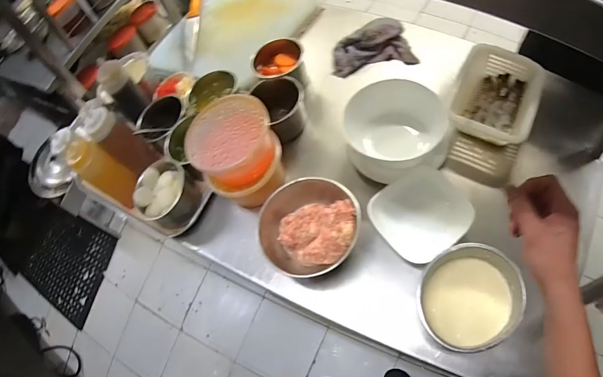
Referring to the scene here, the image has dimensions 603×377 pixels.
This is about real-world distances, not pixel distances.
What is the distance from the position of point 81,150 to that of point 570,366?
0.819 meters

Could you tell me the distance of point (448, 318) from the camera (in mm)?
515

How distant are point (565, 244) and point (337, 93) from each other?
0.595 meters

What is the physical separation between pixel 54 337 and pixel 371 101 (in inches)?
67.67

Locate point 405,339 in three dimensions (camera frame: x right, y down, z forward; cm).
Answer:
(16.5, 24.7, 58.5)

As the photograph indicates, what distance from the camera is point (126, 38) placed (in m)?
1.359

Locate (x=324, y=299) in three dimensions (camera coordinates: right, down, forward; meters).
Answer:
(0.036, 0.188, 0.645)

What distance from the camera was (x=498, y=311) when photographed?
498 mm

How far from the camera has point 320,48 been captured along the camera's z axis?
2.826 ft

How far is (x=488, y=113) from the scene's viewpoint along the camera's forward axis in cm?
68.5

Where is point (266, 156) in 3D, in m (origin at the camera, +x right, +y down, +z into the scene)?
(-0.061, -0.056, 0.672)

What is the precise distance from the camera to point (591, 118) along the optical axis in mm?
667

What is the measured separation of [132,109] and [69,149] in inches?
8.43

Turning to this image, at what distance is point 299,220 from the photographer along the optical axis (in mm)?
656

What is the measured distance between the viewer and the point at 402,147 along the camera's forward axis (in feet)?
2.311

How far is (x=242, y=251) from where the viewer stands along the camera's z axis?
704mm
